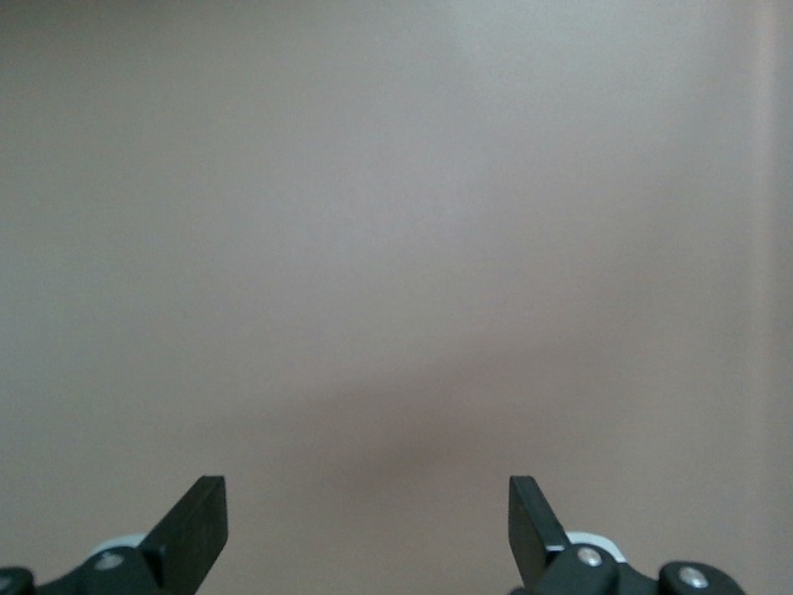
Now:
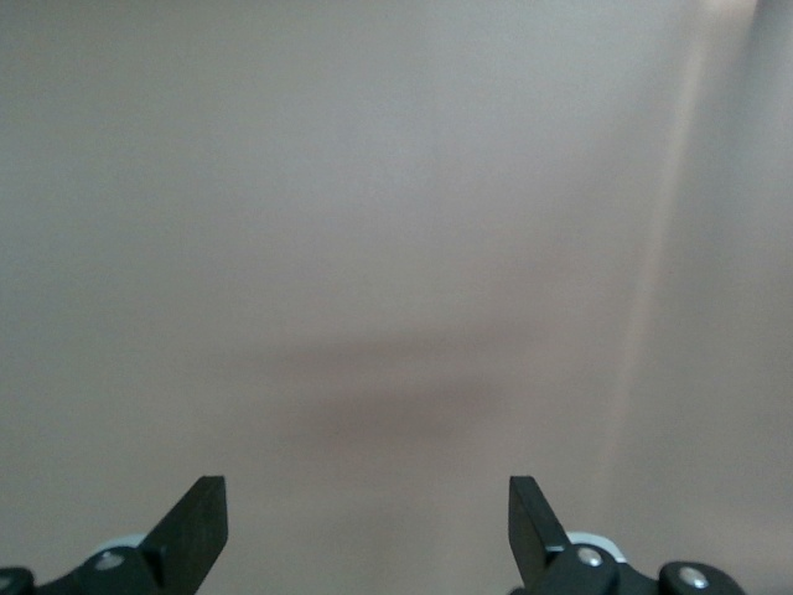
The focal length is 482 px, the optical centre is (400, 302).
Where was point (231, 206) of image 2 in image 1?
[268, 289]
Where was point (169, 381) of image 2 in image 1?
hidden
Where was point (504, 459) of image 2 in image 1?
[657, 536]
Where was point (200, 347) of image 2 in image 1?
[255, 468]
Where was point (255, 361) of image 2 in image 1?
[327, 472]
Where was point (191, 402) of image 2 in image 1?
[255, 540]
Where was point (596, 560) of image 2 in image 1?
on the gripper
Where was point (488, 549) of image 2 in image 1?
out of view
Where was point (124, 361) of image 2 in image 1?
[165, 504]
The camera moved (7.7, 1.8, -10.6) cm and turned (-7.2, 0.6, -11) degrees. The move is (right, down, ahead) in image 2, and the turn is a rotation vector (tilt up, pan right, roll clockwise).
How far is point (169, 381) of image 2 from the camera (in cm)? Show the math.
In image 1: hidden, so can't triangulate
Depth by eye ≈ 59.5 cm
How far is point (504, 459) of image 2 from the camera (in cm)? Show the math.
In image 1: (657, 536)
Lens distortion: small
Corrected for the turn = (657, 536) rotated by (7.2, -0.6, 11) degrees = (596, 505)
Parallax in x = 596 − 504 = 92 px
Pixels from centre = 596 − 400 = 196 px
Depth = (focal length × move right − pixels from centre × move ahead) ÷ parallax = (482 × 7.7 − 196 × (-10.6)) ÷ 92 = (3711.4 − (-2077.6)) ÷ 92 = 5789 ÷ 92 = 62.9 cm
